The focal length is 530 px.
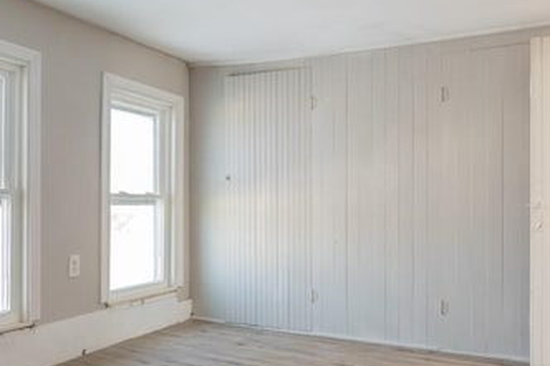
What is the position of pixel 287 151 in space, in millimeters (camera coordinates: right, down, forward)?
(89, -260, 4559)

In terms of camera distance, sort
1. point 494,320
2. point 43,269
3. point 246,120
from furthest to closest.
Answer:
point 246,120
point 494,320
point 43,269

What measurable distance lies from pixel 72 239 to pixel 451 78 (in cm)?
296

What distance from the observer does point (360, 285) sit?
4.28 meters

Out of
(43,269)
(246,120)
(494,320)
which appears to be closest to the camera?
(43,269)

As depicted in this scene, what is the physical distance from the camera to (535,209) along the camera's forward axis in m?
3.66

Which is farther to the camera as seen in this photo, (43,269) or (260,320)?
(260,320)

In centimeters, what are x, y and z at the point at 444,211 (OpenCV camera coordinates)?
(124, 22, 409)

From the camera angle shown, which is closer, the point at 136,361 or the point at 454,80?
the point at 136,361

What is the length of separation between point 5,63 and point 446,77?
305 centimetres

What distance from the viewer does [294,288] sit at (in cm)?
449

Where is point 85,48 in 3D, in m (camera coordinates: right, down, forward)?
(-1.33, -0.94, 3.63)

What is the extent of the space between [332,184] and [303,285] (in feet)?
2.87

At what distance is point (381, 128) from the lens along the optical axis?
14.0 ft

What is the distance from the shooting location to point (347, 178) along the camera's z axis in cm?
436

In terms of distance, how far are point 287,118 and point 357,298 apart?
1598 mm

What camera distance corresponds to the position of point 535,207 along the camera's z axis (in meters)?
3.66

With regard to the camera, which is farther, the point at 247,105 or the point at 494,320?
the point at 247,105

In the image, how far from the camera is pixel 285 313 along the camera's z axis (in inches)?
177

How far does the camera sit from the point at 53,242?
10.8 ft

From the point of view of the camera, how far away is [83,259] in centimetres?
353

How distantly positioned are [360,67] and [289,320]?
2.16 m

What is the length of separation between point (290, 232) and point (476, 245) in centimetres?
141
